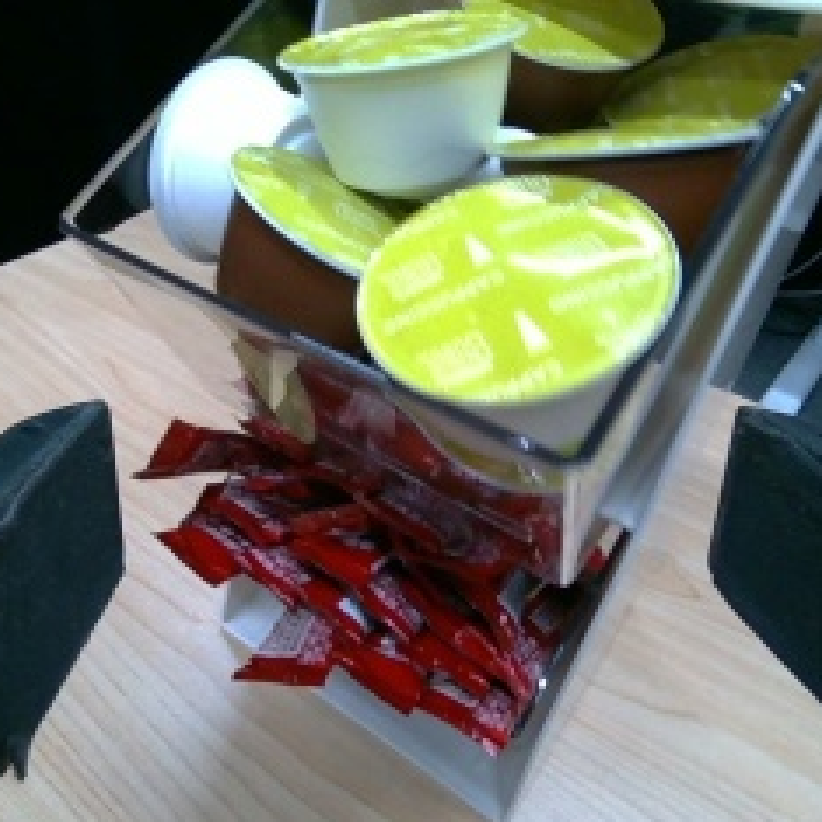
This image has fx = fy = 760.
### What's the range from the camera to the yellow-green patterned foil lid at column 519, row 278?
12.8 centimeters.

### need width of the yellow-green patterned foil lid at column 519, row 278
5.3 centimeters.

